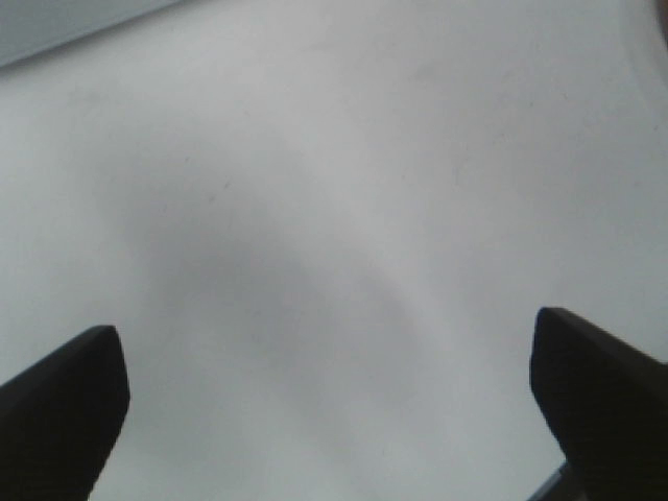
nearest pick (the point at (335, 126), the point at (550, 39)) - The point at (335, 126)
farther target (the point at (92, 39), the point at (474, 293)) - The point at (474, 293)
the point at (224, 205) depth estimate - 26.9 centimetres
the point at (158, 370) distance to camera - 23.8 centimetres
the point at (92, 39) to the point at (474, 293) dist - 23.2 centimetres
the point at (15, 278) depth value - 23.4 centimetres
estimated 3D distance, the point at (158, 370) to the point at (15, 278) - 7.6 centimetres
